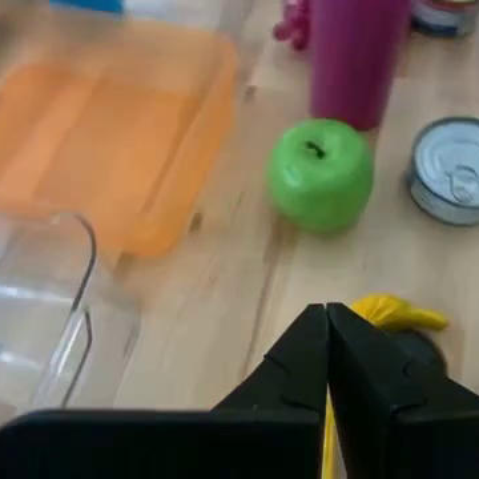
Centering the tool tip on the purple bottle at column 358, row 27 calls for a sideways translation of 40 mm right.
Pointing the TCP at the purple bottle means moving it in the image up.
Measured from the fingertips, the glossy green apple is 190 mm away.
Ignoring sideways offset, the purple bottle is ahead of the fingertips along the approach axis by 245 mm.
